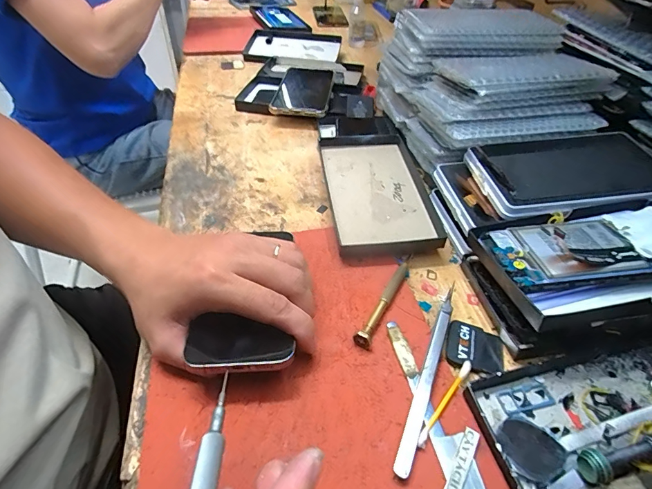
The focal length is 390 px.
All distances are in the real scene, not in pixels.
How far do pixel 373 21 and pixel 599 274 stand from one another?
2.670ft

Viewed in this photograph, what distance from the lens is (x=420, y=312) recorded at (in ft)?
1.051

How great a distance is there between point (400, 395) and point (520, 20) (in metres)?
0.454

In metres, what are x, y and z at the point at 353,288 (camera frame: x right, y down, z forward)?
(0.024, 0.037, 0.336)

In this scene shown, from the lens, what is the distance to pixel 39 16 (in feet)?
1.808

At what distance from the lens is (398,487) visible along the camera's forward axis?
22.9 centimetres

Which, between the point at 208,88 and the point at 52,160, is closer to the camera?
the point at 52,160

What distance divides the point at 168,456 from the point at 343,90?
1.814ft

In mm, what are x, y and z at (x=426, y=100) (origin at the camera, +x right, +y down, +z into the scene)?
(114, -162, 436)

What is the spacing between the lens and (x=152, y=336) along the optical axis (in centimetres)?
26.8

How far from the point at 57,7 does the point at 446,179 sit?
23.02 inches

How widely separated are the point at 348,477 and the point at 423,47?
0.428 m

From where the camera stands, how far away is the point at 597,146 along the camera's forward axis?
402mm

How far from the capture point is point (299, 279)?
0.280 meters

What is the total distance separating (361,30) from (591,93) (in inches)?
20.46

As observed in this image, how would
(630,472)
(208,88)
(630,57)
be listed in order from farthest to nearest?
(208,88) > (630,57) > (630,472)

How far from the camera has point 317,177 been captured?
46.1 centimetres

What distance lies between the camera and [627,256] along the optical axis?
0.938ft

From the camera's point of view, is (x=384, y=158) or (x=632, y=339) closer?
(x=632, y=339)

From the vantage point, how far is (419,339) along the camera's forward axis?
0.982ft

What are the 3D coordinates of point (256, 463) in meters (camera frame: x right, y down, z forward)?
(-0.041, 0.128, 0.237)

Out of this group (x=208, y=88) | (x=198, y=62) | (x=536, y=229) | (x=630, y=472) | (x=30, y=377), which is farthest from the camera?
(x=198, y=62)

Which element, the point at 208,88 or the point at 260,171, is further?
the point at 208,88
